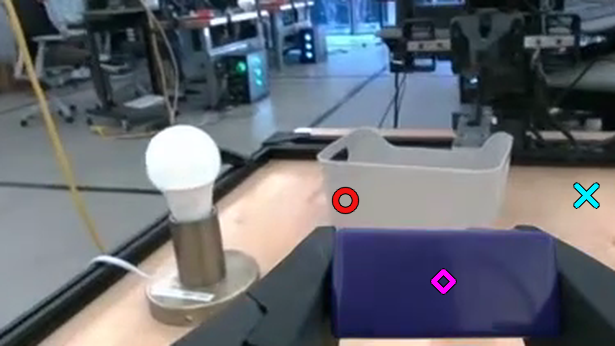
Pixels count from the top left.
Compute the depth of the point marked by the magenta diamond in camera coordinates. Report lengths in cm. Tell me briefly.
Roughly 8.9 centimetres from the viewpoint.

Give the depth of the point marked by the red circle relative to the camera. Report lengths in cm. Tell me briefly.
Looks like 56.6 centimetres.

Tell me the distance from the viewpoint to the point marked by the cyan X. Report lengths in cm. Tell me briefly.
Estimated at 60.3 centimetres.

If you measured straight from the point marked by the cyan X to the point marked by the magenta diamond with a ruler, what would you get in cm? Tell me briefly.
My estimate is 60.2 centimetres.

